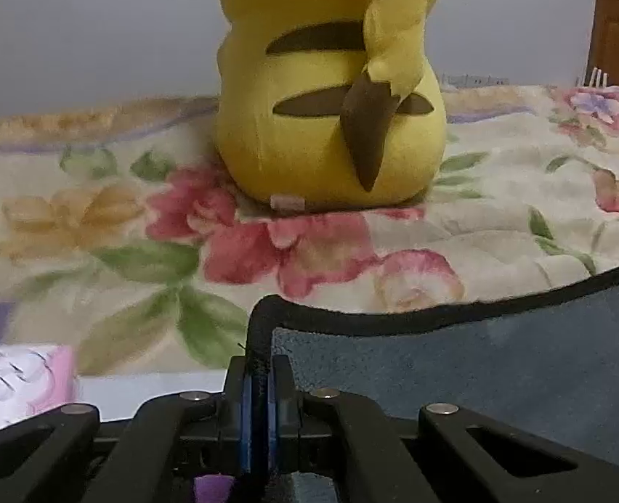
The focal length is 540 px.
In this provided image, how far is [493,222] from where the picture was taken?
0.522 metres

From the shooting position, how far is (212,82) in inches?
57.00

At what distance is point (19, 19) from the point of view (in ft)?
3.978

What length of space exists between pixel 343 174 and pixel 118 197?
0.233 m

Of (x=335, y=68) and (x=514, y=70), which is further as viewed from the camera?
(x=514, y=70)

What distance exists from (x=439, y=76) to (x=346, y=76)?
1.304 m

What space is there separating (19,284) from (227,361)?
194mm

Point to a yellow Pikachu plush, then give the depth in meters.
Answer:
(332, 33), 0.459 meters

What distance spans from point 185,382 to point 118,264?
168 millimetres

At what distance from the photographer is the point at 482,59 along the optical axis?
5.370 feet

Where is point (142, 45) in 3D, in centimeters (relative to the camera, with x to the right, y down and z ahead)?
(-44.6, -56.2, 134.7)

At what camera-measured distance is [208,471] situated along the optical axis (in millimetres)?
95

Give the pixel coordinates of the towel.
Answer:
(514, 381)

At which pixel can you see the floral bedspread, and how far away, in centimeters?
[114,236], 47.0 centimeters

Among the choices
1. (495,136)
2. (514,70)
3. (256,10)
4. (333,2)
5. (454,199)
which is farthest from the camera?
(514,70)

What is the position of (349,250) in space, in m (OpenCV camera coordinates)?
(0.035, -0.001, 0.465)

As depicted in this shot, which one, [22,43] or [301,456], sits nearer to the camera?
[301,456]

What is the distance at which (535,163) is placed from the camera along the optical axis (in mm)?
655

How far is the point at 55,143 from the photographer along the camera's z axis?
627 mm

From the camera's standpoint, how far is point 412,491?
2.69 inches
